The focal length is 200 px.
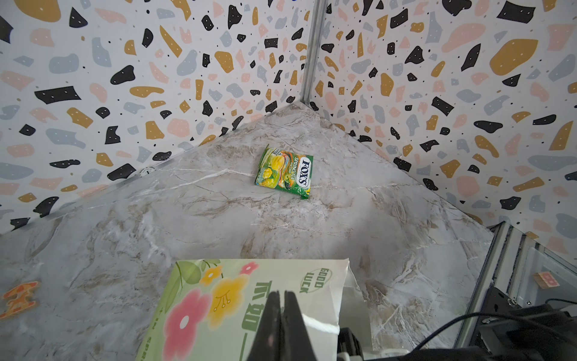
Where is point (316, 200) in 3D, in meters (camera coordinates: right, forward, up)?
(0.082, 0.522, -0.024)

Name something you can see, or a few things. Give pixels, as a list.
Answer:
- white cord handle (325, 327)
- small orange scrap (19, 298)

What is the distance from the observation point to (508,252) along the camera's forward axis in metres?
0.496

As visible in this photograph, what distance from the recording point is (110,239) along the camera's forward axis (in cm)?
42.0

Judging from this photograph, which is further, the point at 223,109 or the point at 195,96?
the point at 223,109

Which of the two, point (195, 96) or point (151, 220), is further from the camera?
point (195, 96)

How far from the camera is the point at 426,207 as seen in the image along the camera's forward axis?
54.8 centimetres

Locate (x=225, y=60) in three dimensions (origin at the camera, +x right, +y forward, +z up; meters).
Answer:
(-0.158, 0.533, 0.323)

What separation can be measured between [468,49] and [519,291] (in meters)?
0.515

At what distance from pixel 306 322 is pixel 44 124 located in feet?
1.824

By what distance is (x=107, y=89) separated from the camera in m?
0.405

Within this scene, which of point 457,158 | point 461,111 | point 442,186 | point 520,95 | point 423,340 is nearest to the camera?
point 423,340

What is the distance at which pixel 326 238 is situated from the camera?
1.519ft

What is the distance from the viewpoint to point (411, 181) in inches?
23.58

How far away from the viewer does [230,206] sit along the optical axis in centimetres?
48.9

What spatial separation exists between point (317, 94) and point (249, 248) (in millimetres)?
631

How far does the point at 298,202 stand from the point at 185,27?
44.1 centimetres

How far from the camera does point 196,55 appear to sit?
481mm
